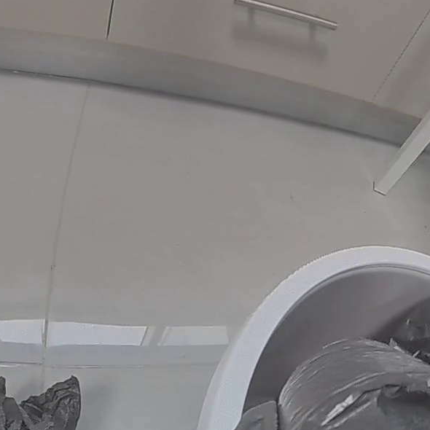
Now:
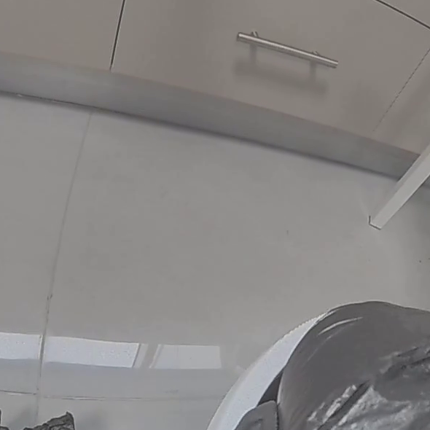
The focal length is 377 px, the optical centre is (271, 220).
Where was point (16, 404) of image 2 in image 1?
[22, 374]
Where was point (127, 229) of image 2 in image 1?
[129, 198]
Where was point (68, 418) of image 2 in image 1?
[73, 381]
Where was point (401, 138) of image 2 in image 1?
[404, 102]
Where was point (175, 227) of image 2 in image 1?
[177, 194]
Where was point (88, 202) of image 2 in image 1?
[89, 173]
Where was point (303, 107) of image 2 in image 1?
[303, 72]
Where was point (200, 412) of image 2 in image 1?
[208, 378]
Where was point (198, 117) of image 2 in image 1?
[197, 87]
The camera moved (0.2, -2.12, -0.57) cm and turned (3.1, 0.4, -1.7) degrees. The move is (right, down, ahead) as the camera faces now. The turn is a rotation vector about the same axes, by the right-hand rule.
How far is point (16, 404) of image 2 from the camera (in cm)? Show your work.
In image 1: (22, 374)
Lens distortion: too large to triangulate
Estimated depth ≈ 29.0 cm
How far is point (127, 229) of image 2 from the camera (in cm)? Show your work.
In image 1: (129, 198)
Lens distortion: too large to triangulate
Estimated depth ≈ 47.2 cm
